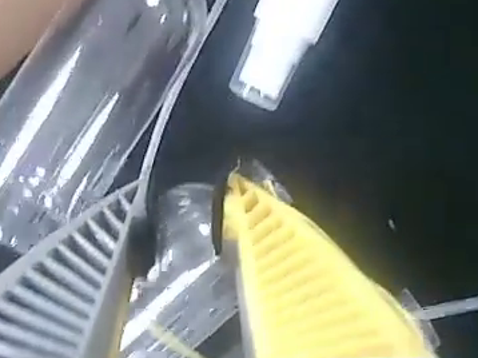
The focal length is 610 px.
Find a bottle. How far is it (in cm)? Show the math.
Pixel: (51, 148)
Opposite edges: (41, 41), (154, 114)
Apparent size = √((154 - 41)² + (114 - 41)²) = 135 px
Real size ≈ 4.4 cm
Distance from the camera = focal length × real size / apparent size = 610 × 4.4 / 135 = 19.9 cm
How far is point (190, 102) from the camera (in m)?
0.22
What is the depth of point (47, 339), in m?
0.09
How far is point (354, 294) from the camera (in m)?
0.10
